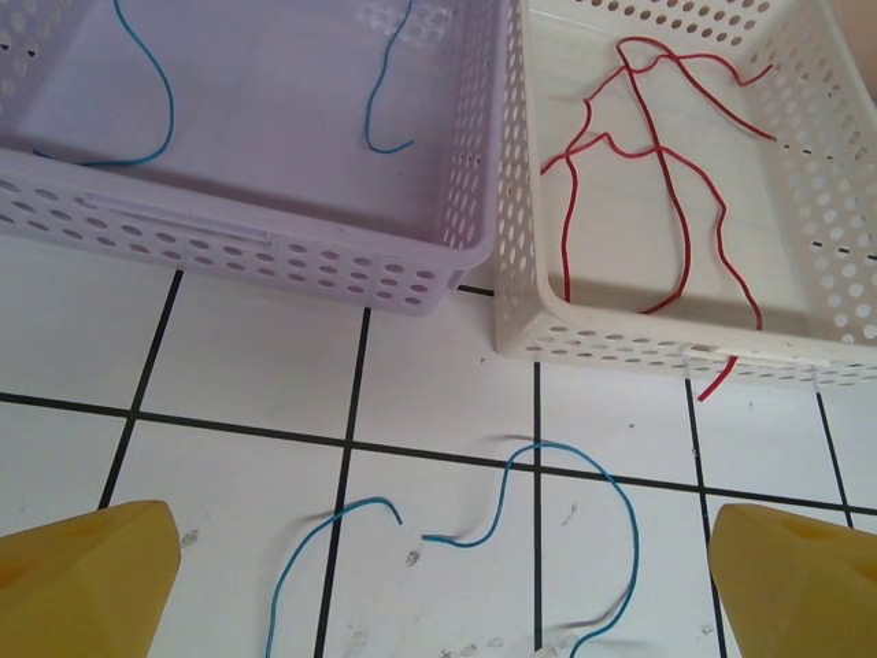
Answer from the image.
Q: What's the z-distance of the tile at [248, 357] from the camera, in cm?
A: 27.1
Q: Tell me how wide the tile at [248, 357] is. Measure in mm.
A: 94
